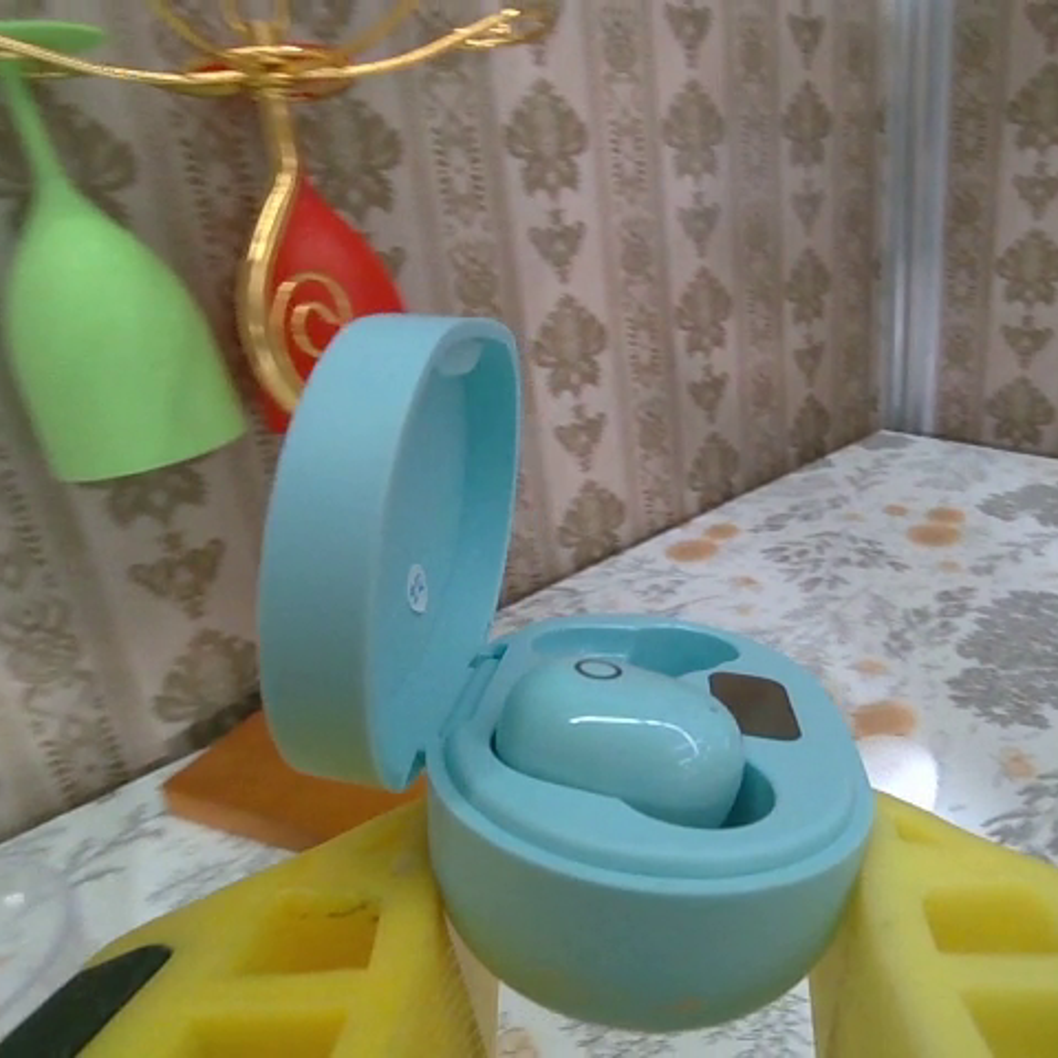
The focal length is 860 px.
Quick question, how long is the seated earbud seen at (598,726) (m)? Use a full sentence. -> In the real world, the longest dimension of the seated earbud seen at (598,726) is about 0.020 metres.
